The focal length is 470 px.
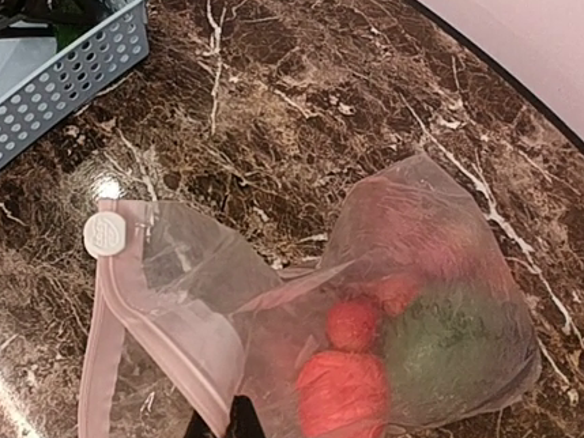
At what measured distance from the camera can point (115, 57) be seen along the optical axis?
1.257ft

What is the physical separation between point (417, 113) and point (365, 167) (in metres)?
0.084

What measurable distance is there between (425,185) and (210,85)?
21.8cm

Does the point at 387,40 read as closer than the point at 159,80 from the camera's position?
No

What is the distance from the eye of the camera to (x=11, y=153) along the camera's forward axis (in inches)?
14.25

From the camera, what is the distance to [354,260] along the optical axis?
14.52 inches

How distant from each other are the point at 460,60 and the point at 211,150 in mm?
285

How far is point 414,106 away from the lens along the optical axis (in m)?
0.436

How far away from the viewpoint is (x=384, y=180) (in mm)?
404

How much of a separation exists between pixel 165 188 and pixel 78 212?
78mm

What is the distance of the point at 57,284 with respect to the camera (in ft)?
1.128

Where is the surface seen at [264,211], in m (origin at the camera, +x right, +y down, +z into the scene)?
(-0.023, -0.006, 0.385)

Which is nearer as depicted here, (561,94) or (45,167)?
(45,167)

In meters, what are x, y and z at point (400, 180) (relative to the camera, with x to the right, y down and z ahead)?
(0.097, -0.033, 0.405)

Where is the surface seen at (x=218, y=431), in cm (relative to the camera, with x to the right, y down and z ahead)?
(-1.3, 4.0, 8.1)

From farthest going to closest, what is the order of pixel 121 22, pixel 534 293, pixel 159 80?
pixel 159 80, pixel 534 293, pixel 121 22

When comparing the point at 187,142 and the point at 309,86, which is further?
the point at 309,86

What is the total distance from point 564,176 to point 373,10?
0.271 m

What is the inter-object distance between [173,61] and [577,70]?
42.1cm

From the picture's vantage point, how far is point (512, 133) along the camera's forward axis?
0.440 meters

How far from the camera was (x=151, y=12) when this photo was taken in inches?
17.50

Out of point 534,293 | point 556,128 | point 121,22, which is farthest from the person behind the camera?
point 556,128

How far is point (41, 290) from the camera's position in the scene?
1.116 ft
